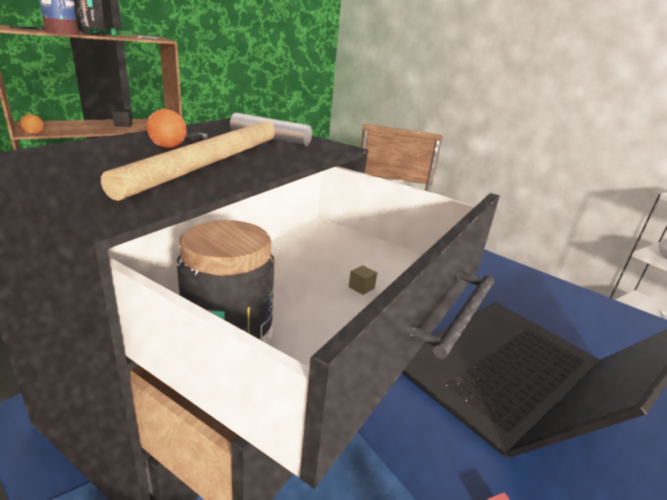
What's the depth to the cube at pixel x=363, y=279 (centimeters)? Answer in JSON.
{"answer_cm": 46.2}
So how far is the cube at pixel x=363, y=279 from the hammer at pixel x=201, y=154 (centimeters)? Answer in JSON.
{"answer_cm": 21.1}
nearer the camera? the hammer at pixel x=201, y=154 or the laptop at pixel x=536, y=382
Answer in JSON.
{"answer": "hammer"}
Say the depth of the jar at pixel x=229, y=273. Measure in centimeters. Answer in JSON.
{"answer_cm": 31.7}
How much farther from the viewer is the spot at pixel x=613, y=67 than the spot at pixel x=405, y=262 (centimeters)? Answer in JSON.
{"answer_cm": 161.5}
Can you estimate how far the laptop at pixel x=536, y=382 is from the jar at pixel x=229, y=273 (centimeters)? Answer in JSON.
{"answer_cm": 60.3}
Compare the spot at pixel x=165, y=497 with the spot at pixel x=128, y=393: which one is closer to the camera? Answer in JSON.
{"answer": "spot at pixel x=128, y=393"}
